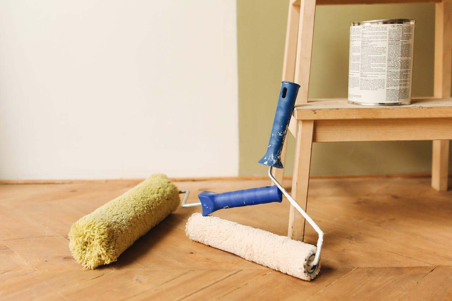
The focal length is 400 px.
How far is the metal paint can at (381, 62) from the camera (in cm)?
78.1
